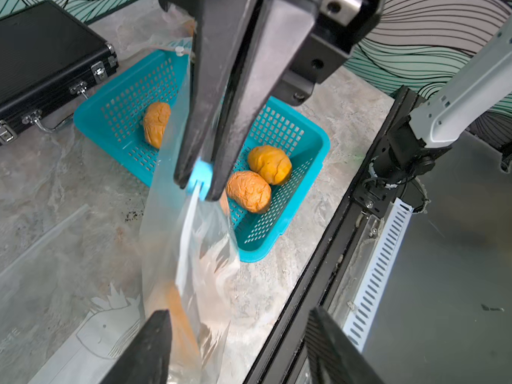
Measured only along the gripper's pointing direction, how far away from the fingertips is the potato at (247,187)?
Options: 18 in | 27 in | 12 in | 39 in
12 in
need to line the fingers up with the teal basket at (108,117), which way, left or right?
Options: right | left
left
If the hand keeps moving straight where it points, how far until the fingertips are level with the teal basket?
Options: 28 in | 15 in | 54 in
15 in
